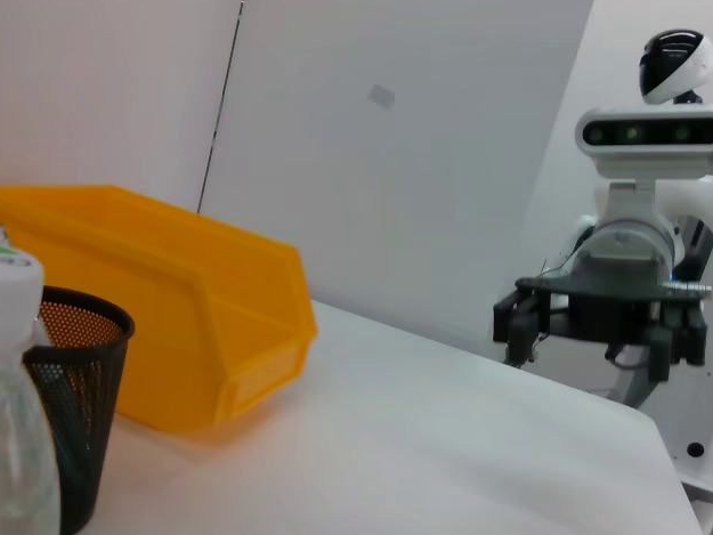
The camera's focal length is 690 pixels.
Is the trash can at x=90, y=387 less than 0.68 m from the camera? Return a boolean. true
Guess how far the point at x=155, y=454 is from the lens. 0.437 m
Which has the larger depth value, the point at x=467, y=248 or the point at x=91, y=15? the point at x=467, y=248
